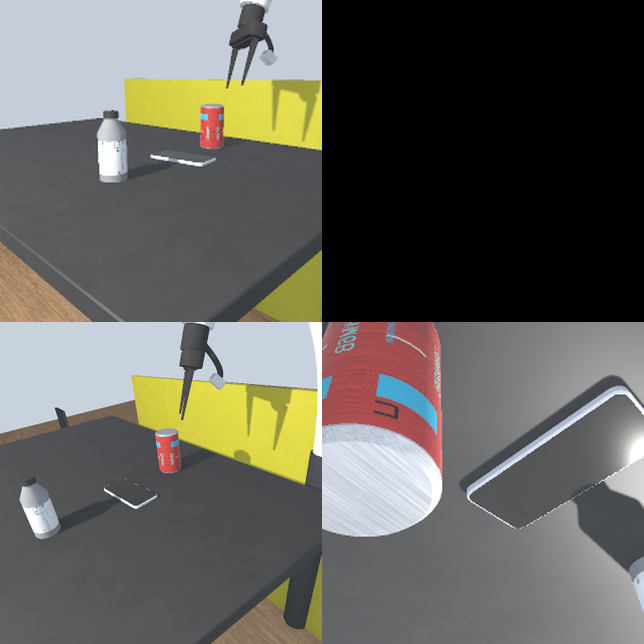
Give an estimate of the distance between the can at <368, 422> and the phone at <568, 459>. I need it in centimetres.
Answer:
20.9 cm
Give an estimate of the distance between the point at <390, 517> and the point at <548, 575>. I need it in centimetres.
Answer:
32.9 cm
Give an estimate of the distance between the point at <452, 398> and the point at <591, 359>. I need it in centimetres.
Answer:
9.8 cm
